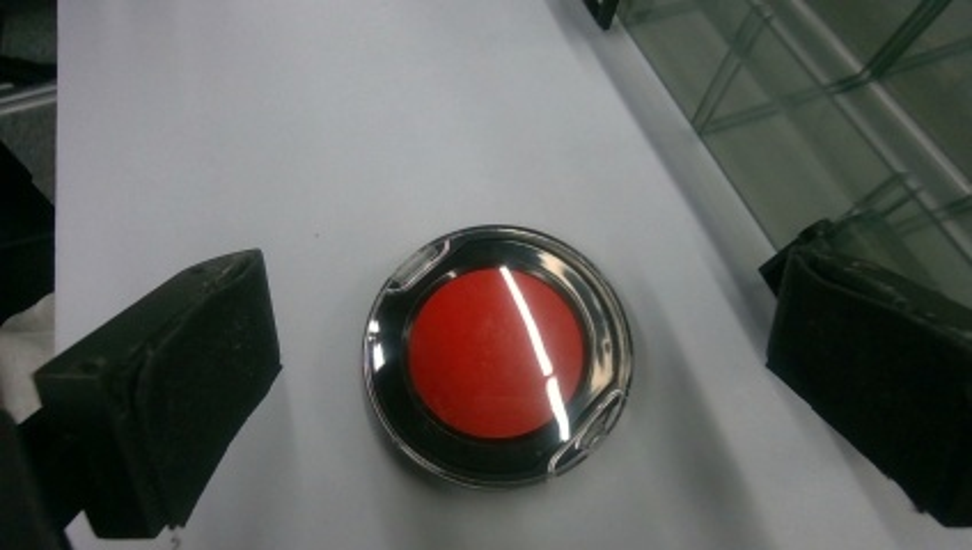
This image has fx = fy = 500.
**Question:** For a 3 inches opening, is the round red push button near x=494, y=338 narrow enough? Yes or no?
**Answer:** Yes

